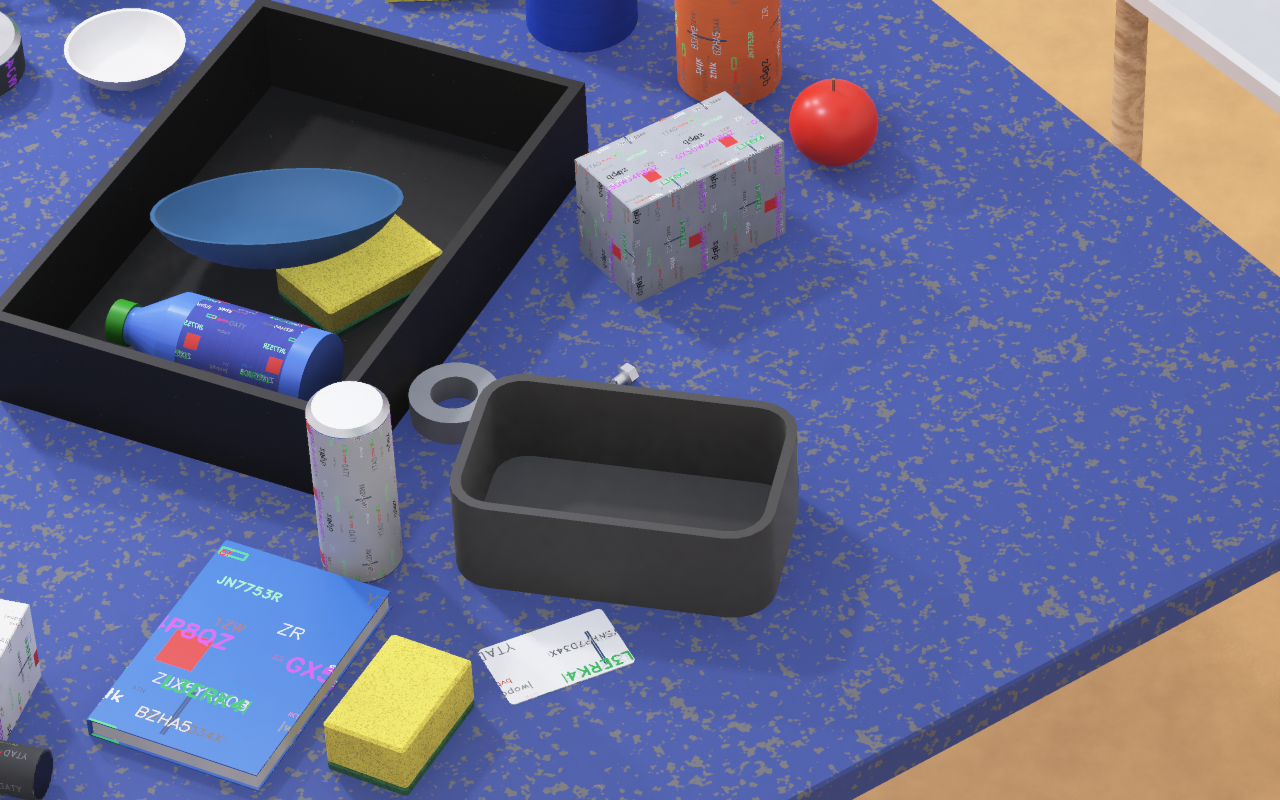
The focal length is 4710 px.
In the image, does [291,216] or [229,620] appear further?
[291,216]

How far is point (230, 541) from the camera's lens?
303.8 cm

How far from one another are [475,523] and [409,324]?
0.188 meters

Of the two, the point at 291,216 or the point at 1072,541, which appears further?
the point at 291,216

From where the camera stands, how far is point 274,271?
128.24 inches

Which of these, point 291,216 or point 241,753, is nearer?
point 241,753

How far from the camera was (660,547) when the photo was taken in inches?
116.61

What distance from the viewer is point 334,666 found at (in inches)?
116.12

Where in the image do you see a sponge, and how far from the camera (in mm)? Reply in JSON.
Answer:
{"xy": [359, 279], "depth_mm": 3207}

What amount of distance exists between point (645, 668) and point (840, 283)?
0.393 metres

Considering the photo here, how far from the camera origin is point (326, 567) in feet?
9.931

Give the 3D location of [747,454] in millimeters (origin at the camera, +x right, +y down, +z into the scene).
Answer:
(70, 35, 3065)

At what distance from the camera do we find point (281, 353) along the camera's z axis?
122.01 inches

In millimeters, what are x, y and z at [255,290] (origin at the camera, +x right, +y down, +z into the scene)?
(-265, -75, 3243)

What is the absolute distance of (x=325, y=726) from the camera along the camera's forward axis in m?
2.877

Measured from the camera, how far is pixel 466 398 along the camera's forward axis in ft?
10.351

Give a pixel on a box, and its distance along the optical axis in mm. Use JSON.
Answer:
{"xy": [680, 196], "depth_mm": 3188}

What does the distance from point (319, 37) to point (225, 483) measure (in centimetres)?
41.0

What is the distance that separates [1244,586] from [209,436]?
2.241ft
